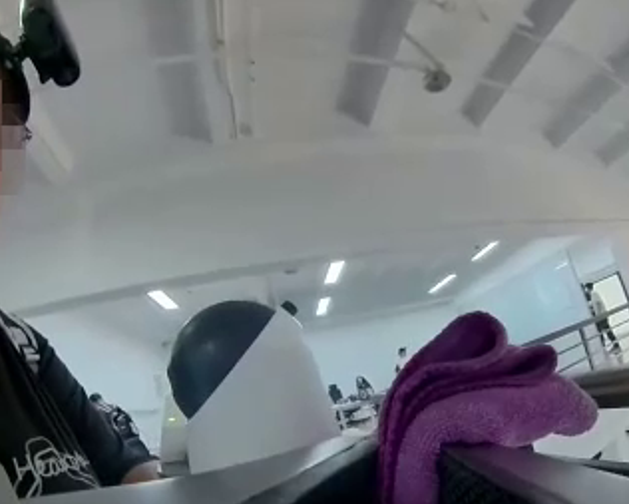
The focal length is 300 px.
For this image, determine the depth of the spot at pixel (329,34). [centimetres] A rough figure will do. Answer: 236 centimetres.
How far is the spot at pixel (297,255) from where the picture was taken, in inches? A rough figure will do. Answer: 108 inches.
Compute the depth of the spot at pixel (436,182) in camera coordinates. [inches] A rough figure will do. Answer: 125 inches.
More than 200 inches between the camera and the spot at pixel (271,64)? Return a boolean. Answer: False
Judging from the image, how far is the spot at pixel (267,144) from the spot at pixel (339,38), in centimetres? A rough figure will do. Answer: 119 centimetres.
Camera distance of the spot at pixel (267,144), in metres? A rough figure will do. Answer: 3.07 metres.
